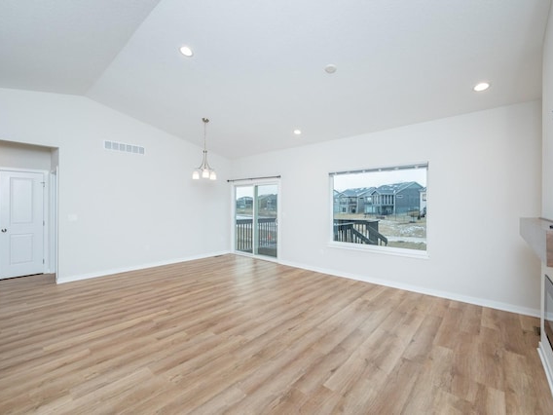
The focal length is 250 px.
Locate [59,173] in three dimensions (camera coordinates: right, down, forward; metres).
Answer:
(-3.99, -0.62, 4.51)

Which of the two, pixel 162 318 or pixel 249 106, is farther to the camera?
pixel 249 106

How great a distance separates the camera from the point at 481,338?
105 inches

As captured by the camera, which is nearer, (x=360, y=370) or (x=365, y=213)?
(x=360, y=370)

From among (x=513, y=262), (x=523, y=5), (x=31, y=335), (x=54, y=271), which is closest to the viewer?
(x=523, y=5)

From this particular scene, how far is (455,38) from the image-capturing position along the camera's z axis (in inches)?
95.5

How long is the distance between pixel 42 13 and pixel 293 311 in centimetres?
435

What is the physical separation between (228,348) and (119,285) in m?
2.97

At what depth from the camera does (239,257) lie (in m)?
6.70

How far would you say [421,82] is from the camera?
3108mm

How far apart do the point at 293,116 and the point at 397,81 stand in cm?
175

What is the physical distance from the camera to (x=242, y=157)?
6894 mm

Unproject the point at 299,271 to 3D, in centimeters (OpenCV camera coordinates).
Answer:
(50, 139, 536)

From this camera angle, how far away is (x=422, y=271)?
403 centimetres

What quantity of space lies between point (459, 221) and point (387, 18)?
9.73 ft

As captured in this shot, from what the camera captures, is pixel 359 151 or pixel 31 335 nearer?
pixel 31 335

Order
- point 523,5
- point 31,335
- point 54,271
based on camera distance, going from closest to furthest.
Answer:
point 523,5, point 31,335, point 54,271

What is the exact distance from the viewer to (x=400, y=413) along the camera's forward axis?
171cm

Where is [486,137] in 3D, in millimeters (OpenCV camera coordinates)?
(2996, -995, 3527)

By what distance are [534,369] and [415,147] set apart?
10.2ft

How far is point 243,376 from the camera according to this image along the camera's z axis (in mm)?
2065

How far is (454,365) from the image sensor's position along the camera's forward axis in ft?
7.28

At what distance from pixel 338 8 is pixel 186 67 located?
2201mm
